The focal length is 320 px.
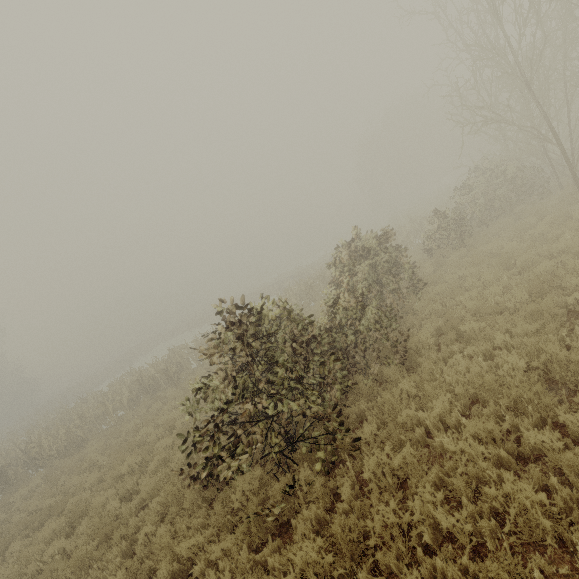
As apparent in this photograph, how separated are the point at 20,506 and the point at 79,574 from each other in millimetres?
7648

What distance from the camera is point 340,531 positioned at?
4.40 m

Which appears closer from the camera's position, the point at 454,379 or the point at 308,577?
the point at 308,577

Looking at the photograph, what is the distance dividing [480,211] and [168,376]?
19226 mm

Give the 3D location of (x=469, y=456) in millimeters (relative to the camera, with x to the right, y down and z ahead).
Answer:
(2587, 2386, 4615)

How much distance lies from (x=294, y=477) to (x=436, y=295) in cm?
814

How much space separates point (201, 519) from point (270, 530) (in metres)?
1.77

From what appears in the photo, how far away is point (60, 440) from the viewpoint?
645 inches

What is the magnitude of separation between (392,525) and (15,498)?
1681cm

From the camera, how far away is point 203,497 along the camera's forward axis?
737cm

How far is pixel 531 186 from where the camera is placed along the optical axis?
16.7 metres

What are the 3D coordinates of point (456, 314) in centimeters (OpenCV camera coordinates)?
(494, 72, 935)

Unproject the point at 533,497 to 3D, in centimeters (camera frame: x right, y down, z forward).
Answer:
(265, 225, 349)

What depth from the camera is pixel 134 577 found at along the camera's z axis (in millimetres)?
6096

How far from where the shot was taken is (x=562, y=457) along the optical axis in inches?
157

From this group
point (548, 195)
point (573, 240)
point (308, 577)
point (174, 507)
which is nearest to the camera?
point (308, 577)

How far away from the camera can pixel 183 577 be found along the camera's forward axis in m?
5.81

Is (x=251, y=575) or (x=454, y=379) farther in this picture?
(x=454, y=379)

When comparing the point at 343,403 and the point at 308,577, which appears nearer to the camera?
the point at 308,577

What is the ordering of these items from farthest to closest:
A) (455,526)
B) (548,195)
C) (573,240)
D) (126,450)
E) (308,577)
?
(548,195) → (126,450) → (573,240) → (308,577) → (455,526)

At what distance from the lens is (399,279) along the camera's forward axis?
36.3 feet

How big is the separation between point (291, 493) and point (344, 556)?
1527 millimetres
